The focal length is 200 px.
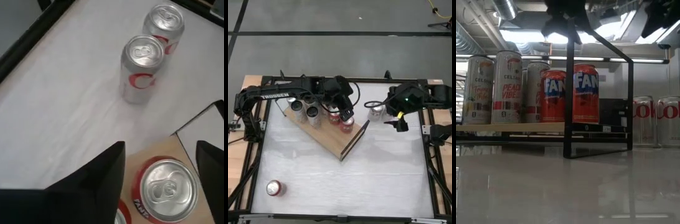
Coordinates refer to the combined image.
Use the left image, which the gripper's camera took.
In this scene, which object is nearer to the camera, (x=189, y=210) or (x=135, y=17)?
(x=189, y=210)

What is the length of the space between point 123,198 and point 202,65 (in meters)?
0.31

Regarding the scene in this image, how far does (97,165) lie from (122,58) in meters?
0.23

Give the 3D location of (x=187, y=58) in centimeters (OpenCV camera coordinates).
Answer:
(15.9, -11.5, 41.1)

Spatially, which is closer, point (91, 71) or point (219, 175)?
point (219, 175)

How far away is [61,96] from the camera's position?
1.243 feet

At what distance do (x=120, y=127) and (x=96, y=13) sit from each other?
0.850ft

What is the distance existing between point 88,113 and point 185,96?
0.19m

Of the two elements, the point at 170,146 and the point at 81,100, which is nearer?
the point at 170,146

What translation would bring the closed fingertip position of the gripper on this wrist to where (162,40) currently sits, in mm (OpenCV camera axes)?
(53, -130, 197)

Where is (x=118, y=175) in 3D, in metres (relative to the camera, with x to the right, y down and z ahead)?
(0.003, 0.027, 0.087)

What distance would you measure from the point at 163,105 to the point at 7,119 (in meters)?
0.27

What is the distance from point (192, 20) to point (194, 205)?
418mm

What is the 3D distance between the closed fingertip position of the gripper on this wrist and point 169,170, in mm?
84

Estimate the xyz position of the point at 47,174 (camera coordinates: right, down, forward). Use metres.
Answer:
(-0.102, 0.099, 0.335)

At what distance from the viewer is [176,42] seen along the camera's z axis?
0.31m

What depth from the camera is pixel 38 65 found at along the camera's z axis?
399 mm

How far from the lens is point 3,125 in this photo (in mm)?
361

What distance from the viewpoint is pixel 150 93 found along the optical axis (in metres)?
0.35

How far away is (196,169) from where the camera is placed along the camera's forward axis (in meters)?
0.29

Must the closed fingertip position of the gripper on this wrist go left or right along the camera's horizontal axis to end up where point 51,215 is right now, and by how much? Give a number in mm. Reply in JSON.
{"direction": "left", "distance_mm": 37}

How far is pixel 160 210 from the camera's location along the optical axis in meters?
0.17

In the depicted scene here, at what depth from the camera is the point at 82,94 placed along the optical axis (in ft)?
1.25

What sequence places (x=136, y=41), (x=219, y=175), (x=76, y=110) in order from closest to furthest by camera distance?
1. (x=219, y=175)
2. (x=136, y=41)
3. (x=76, y=110)

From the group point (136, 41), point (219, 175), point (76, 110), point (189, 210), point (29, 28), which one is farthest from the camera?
point (29, 28)

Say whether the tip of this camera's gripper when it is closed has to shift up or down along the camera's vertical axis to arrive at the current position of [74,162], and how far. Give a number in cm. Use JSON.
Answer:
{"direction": "down", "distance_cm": 6.2}

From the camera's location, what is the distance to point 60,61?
40.3 cm
